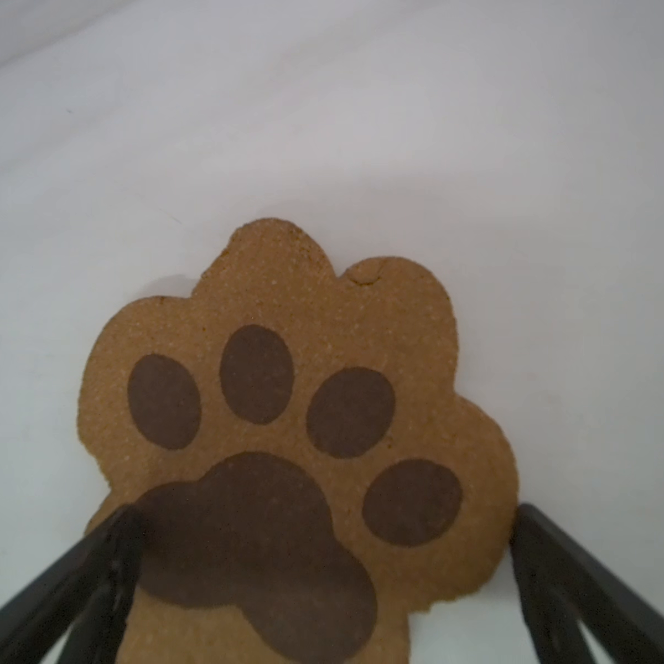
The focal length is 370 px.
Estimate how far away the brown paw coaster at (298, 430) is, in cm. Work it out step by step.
Real span: about 11.0 cm
Edge pixels: (81, 441), (507, 441)
Span in pixels = 507 - 81 = 426 px
Depth = focal length * real span / span in pixels = 370 * 11.0 / 426 = 9.6 cm
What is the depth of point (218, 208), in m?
0.109
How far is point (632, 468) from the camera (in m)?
0.096
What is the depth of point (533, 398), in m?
0.100
